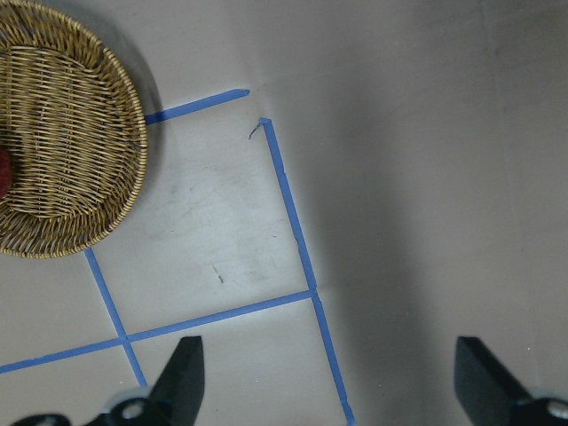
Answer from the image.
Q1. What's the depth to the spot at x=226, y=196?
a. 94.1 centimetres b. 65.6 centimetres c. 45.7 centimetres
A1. c. 45.7 centimetres

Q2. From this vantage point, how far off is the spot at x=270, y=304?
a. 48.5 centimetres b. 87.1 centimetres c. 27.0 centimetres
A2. a. 48.5 centimetres

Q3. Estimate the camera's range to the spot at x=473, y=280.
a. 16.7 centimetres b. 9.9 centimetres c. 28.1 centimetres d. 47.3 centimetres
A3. d. 47.3 centimetres

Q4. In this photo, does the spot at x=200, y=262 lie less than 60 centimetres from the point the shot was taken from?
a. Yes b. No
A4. a. Yes

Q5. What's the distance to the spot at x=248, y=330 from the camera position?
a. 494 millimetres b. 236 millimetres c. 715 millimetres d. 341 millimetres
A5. a. 494 millimetres

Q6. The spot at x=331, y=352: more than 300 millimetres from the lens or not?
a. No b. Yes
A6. b. Yes

